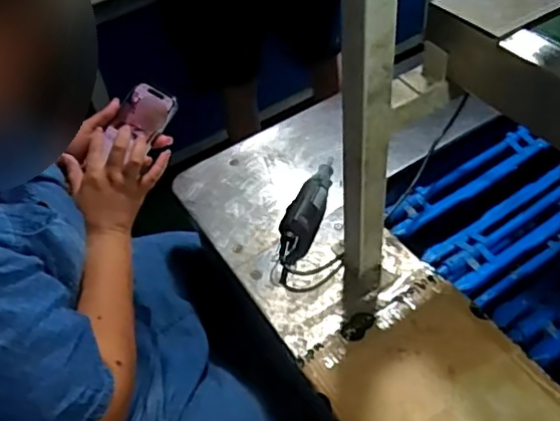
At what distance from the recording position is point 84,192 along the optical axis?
2.457ft

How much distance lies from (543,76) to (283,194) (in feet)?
1.657

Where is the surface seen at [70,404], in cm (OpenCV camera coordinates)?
(-20.0, 18.5, 57.9)

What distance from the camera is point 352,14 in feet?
1.854

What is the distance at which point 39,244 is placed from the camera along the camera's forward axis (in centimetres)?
59.6

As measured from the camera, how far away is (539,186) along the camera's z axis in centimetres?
105.3

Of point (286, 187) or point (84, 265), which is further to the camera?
point (286, 187)

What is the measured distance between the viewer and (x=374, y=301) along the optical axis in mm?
852

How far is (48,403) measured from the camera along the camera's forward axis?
0.564 m

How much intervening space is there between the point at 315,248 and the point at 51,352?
45.5 cm

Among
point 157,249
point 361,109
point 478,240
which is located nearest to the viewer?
point 361,109

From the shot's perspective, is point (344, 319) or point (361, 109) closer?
point (361, 109)

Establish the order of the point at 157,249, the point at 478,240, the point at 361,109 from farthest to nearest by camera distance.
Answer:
the point at 157,249 → the point at 478,240 → the point at 361,109

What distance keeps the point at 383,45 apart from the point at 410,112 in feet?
0.394

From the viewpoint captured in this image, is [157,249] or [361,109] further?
[157,249]

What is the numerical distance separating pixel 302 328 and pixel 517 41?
18.24 inches

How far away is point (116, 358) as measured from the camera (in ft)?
2.094

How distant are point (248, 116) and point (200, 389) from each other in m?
0.981

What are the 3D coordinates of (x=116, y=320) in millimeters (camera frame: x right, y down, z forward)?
(-186, 124, 686)

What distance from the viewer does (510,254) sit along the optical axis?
3.112 ft

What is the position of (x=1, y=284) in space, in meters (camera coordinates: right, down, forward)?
(-0.242, 0.064, 0.523)

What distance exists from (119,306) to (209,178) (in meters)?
0.393

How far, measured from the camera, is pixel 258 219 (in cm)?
97.3
